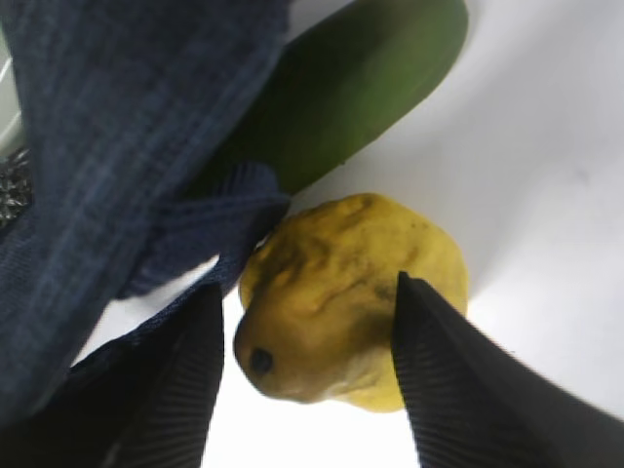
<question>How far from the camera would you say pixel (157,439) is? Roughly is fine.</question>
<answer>The picture puts pixel (157,439) at a depth of 3 inches.</answer>
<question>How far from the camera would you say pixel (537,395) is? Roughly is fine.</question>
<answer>The picture puts pixel (537,395) at a depth of 3 inches.</answer>
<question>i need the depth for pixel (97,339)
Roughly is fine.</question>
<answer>From the viewpoint of this photo, pixel (97,339) is 8 inches away.</answer>
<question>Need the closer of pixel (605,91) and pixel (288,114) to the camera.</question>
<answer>Looking at pixel (605,91) and pixel (288,114), what sits nearer the lens is pixel (288,114).</answer>
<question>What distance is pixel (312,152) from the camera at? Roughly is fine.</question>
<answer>Pixel (312,152) appears at a camera distance of 6 inches.</answer>
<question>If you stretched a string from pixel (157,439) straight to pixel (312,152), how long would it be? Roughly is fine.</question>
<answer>The distance separating pixel (157,439) and pixel (312,152) is roughly 4 inches.</answer>
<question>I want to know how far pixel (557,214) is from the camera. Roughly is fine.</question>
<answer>Seen from the camera, pixel (557,214) lies at a depth of 7 inches.</answer>
